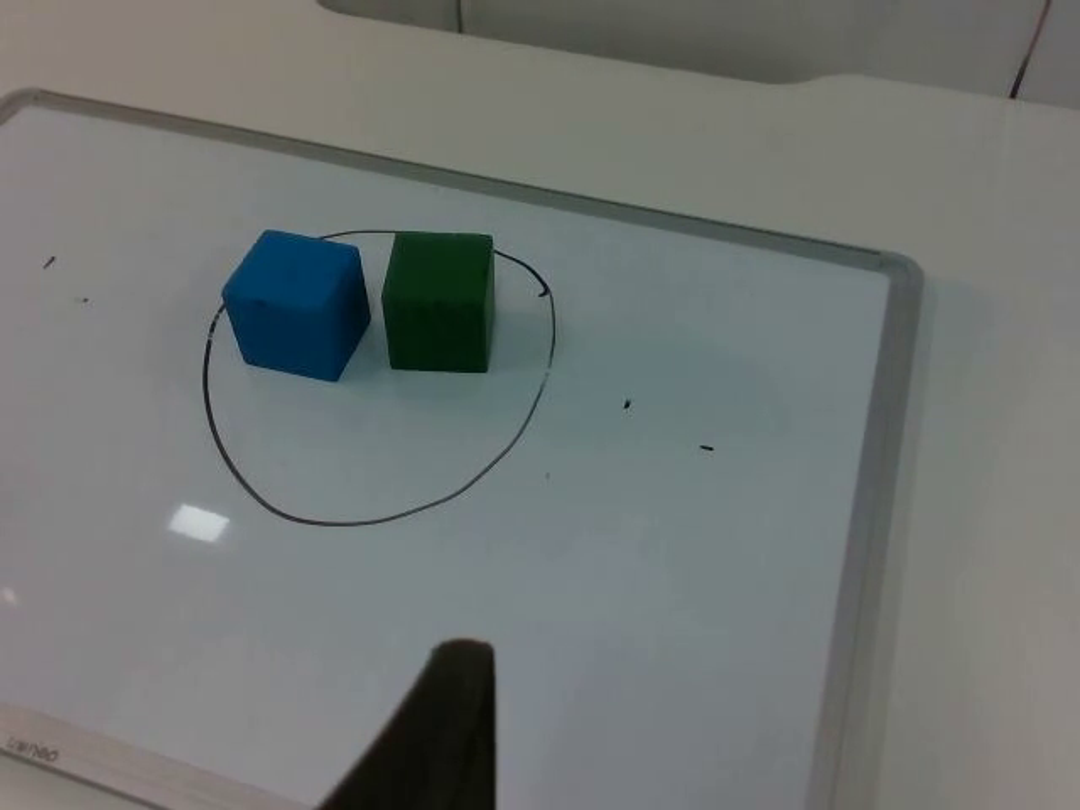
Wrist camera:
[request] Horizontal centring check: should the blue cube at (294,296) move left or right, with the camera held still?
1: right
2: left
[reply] 1
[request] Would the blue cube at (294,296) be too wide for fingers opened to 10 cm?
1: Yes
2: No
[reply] 2
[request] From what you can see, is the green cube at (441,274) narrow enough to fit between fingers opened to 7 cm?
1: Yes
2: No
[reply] 1
